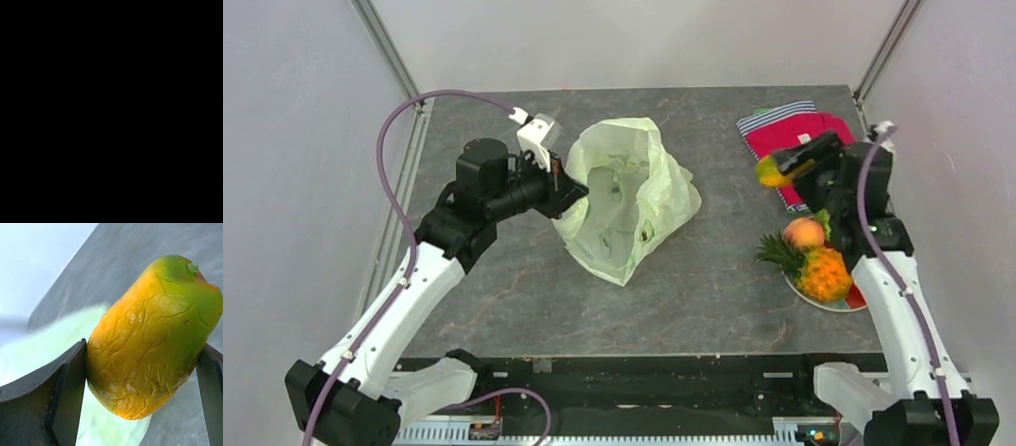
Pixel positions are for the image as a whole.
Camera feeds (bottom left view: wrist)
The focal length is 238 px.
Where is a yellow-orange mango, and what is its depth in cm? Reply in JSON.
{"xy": [153, 334], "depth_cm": 10.8}
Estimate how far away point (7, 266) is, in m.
0.691
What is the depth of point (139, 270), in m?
0.510
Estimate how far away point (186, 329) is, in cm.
10.8
